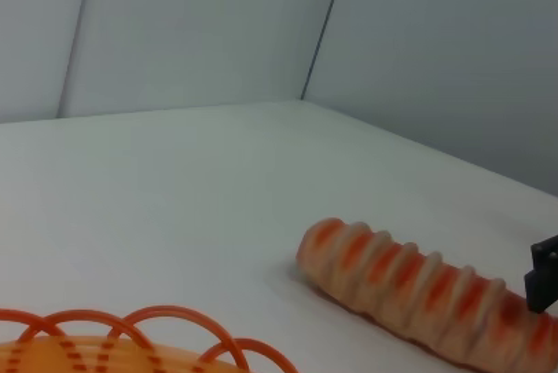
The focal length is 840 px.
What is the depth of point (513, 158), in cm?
86.6
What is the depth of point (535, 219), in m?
0.71
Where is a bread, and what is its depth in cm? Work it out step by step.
Position in the image: (428, 297)
Edges: (413, 343), (446, 262)
Span in the image = sqrt((446 - 413)**2 + (343 - 262)**2) = 87 px
Real span ~ 4.6 cm
Depth = focal length * real span / span in the image = 840 * 4.6 / 87 = 44.4 cm
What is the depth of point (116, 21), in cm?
68.6
